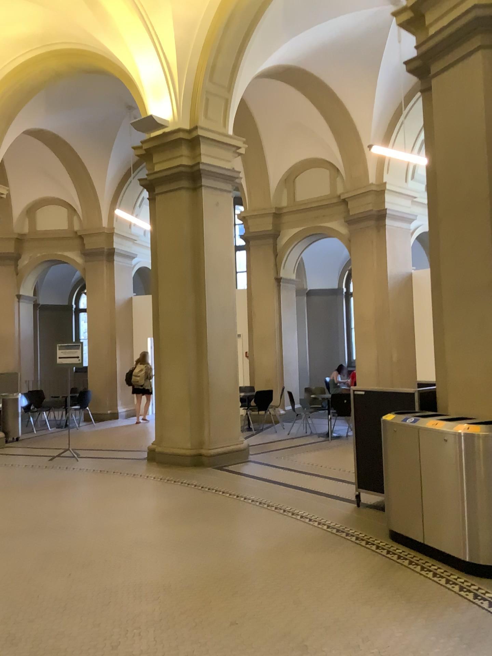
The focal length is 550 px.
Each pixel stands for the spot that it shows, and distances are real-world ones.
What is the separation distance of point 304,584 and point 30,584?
185 centimetres

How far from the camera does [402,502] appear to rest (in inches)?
166

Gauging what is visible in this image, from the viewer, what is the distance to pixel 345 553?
13.4ft

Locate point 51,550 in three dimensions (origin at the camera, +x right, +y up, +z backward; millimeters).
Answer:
(-1519, -1805, -4289)

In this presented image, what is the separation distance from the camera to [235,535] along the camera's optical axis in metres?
4.57

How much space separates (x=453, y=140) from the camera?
180 inches

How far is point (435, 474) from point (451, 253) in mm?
1860

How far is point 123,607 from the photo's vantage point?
3381 mm

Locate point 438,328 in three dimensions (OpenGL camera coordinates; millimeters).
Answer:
(1691, -63, -4785)

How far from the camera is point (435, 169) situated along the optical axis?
4.71m

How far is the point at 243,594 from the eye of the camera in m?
3.48

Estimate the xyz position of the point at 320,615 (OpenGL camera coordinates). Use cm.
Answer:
(44, -172, -319)

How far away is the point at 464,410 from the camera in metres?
4.50

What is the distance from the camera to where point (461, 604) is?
328 cm
